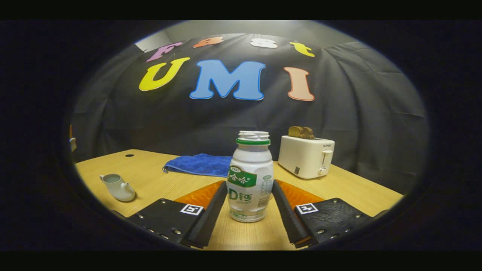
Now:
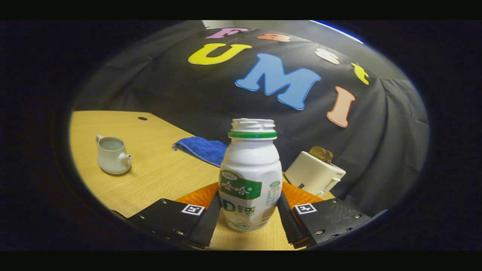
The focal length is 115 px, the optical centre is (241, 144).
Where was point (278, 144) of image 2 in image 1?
hidden
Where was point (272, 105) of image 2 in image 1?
[233, 105]
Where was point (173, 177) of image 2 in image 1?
[170, 195]
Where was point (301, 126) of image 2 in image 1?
[269, 112]
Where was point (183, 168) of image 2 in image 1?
[176, 185]
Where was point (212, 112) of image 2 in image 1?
[184, 130]
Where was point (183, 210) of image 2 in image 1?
on the gripper
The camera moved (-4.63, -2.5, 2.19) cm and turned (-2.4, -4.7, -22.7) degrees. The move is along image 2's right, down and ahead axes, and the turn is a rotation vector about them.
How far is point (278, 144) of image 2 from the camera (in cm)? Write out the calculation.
Same point in image 1: hidden, so can't triangulate
Estimated depth ≈ 52.7 cm
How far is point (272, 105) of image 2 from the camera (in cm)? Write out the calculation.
Same point in image 1: (233, 105)
Lens distortion: too large to triangulate
Estimated depth ≈ 47.5 cm
